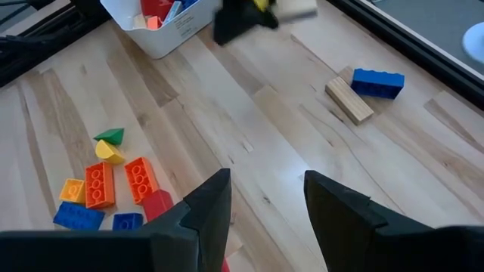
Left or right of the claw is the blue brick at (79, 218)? Confirmed: left.
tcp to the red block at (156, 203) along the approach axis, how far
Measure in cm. Roughly 17.7cm ahead of the tips.
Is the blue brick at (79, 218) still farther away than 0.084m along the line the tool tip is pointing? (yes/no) yes
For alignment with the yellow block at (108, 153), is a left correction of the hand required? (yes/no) yes
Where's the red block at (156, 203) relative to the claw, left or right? Confirmed: left.
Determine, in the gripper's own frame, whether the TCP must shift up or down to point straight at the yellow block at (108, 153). Shift down.
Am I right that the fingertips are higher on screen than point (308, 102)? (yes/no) No.
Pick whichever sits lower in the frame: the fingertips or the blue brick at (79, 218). The blue brick at (79, 218) is lower in the frame.
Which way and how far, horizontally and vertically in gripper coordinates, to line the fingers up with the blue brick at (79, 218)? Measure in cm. Go 24.6cm left and 17.3cm down.
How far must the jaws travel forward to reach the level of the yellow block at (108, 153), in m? 0.240m ahead.
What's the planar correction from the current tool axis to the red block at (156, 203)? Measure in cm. It's 12.8cm left and 14.0cm down.
